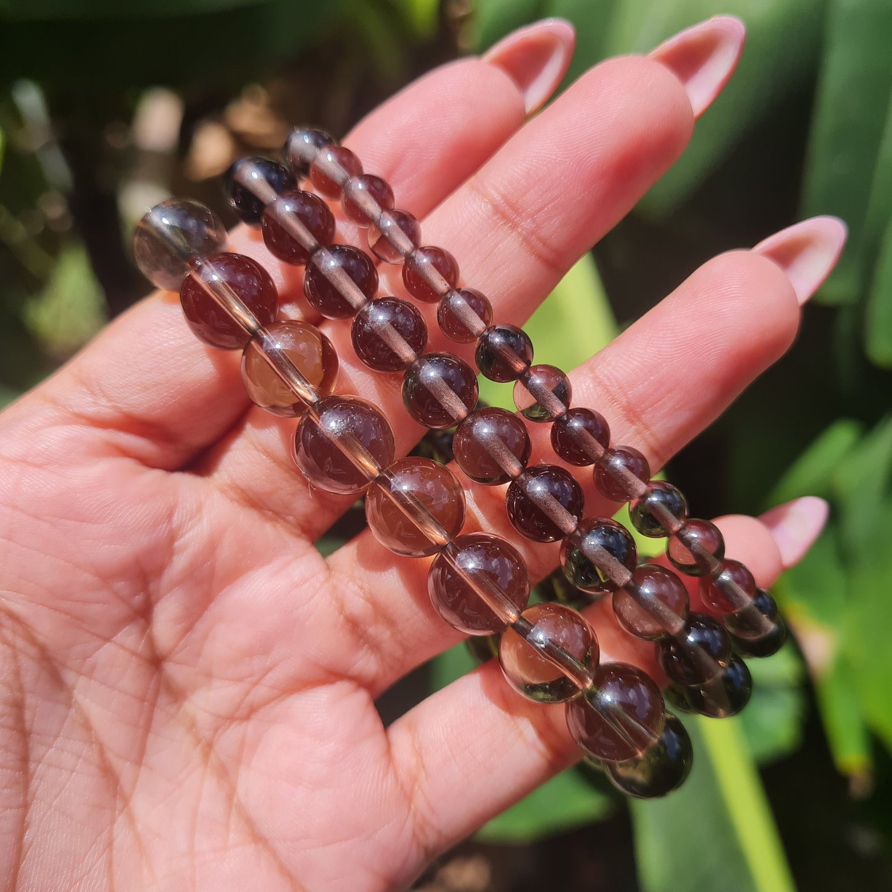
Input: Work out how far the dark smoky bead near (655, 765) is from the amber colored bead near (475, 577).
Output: Roughly 1.0 inches in a straight line.
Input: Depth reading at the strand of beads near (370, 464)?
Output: 4.6 inches or so.
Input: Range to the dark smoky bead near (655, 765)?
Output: Estimated at 4.4 inches.
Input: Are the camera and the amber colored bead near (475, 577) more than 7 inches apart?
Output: No
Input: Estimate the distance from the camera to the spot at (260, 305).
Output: Somewhere near 4.7 inches.
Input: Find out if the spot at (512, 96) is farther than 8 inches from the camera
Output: No
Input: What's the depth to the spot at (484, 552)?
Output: It's about 4.5 inches away.
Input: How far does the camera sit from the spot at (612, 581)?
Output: It's roughly 4.5 inches from the lens.
